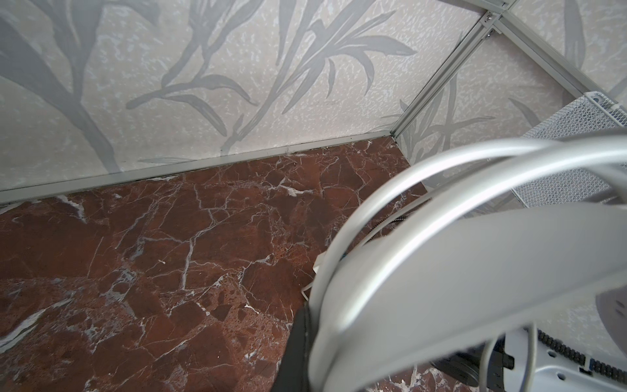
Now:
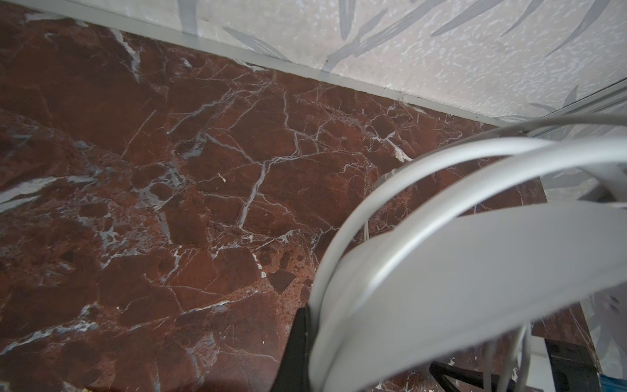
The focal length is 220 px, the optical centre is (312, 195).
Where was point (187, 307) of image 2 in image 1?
[158, 354]
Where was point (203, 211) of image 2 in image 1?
[154, 289]
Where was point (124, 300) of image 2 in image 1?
[112, 367]
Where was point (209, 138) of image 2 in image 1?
[146, 239]
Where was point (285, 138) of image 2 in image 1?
[202, 216]
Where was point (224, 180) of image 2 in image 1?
[164, 263]
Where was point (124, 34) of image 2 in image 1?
[68, 196]
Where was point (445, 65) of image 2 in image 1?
[304, 122]
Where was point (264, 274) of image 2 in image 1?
[208, 313]
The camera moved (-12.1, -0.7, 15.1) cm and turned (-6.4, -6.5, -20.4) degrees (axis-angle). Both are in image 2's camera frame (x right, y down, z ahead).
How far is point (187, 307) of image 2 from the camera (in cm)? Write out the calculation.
Match in image 1: (158, 354)
Lens distortion: small, but non-square pixels can throw off triangulation
Estimated depth ~ 21.1 cm
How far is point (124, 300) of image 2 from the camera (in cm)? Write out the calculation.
Match in image 1: (112, 367)
Lens distortion: small, but non-square pixels can throw off triangulation
Estimated depth ~ 19.6 cm
